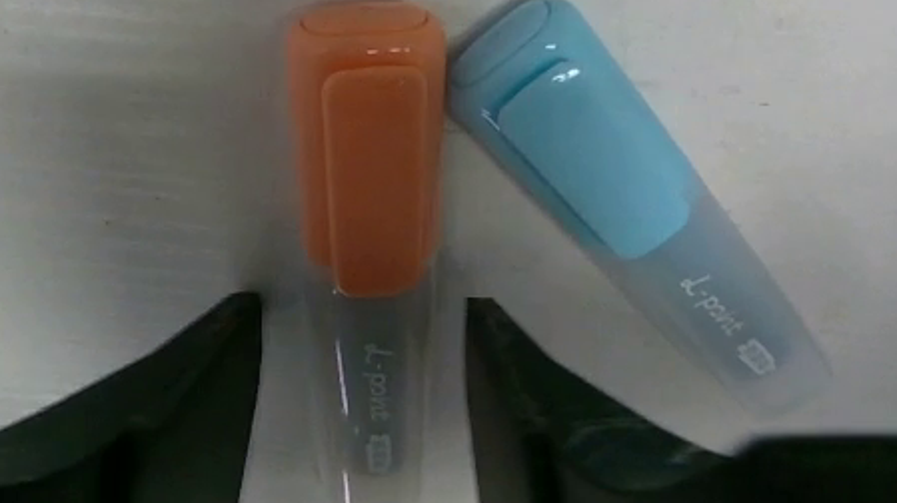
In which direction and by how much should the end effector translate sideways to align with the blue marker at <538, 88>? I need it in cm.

right: 2.7 cm

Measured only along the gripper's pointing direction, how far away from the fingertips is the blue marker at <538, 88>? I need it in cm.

0.6 cm

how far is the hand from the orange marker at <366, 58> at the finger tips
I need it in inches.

2.3 in

